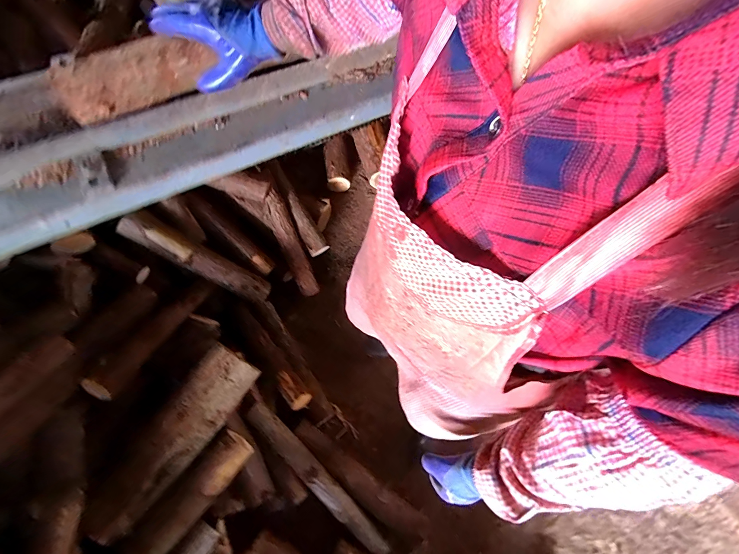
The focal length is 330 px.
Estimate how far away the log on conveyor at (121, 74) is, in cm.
51.2
